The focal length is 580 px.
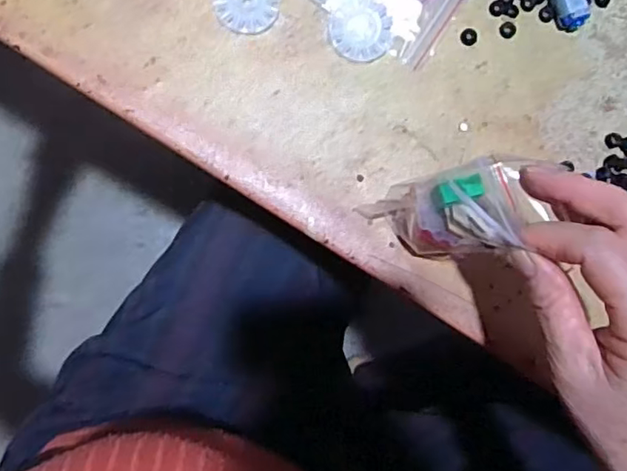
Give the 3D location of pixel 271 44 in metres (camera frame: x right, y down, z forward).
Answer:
(-0.025, -0.118, 0.349)

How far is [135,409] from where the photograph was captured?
1.437 feet

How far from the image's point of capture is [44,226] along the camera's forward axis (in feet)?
3.311

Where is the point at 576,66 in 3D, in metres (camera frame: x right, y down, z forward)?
(0.173, -0.112, 0.368)

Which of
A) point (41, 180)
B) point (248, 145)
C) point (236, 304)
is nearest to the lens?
point (248, 145)

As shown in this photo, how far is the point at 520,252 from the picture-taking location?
265 mm

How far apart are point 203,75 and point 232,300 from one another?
171 mm

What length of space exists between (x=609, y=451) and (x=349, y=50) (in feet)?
0.823

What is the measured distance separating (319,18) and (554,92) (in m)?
0.159

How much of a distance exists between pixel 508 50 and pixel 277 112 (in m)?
0.155

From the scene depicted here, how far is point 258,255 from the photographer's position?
44.0cm

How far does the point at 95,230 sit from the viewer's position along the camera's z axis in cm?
102.5

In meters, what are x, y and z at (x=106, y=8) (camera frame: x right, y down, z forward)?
(-0.121, -0.135, 0.338)

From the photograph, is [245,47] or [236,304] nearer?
[245,47]

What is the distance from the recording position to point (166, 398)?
43.8cm

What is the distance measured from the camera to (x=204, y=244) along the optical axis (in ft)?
1.465

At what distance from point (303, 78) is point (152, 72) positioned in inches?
3.48

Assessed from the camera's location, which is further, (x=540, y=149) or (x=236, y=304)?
(x=236, y=304)

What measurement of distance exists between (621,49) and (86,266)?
0.900m

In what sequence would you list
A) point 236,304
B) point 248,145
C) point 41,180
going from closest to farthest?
point 248,145 → point 236,304 → point 41,180

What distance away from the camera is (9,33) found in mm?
331

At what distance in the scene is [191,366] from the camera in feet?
1.448

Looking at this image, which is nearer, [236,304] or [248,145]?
[248,145]
